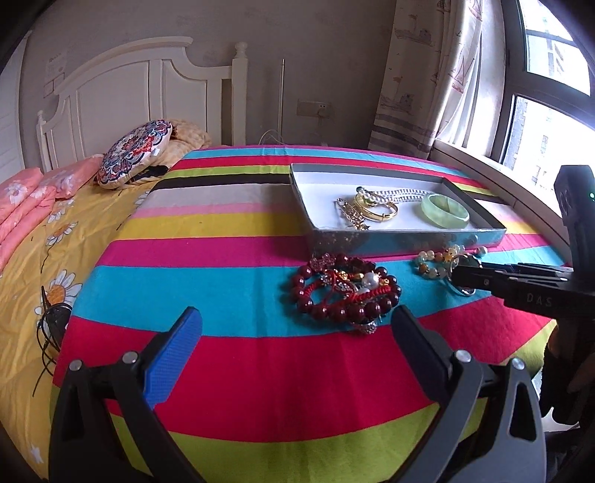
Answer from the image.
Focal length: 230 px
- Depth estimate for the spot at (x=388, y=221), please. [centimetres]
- Looks like 26.0 cm.
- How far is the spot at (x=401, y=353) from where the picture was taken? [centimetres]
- Looks like 13.2 cm.
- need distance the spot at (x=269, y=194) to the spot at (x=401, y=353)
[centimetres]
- Just about 24.5 cm.
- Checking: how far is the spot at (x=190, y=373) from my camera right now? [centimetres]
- Close to 11.3 cm.
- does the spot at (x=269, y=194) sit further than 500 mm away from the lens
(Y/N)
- N
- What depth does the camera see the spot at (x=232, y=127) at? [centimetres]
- Roughly 100.7 cm from the viewpoint.
